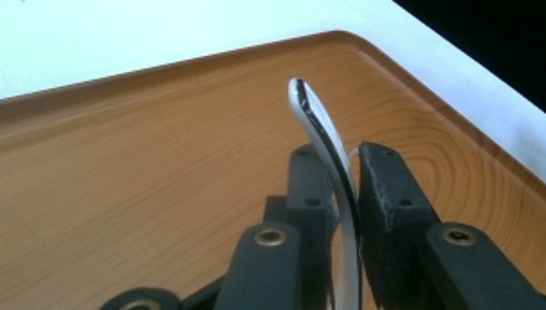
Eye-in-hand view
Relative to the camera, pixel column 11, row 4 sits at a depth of 9.4 inches.
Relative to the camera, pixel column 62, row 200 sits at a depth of 6.5 inches.
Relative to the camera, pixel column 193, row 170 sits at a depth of 7.9 inches.
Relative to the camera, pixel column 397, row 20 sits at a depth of 19.5 inches.
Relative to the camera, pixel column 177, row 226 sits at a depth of 6.9 inches.
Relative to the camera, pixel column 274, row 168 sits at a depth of 8.7 inches.
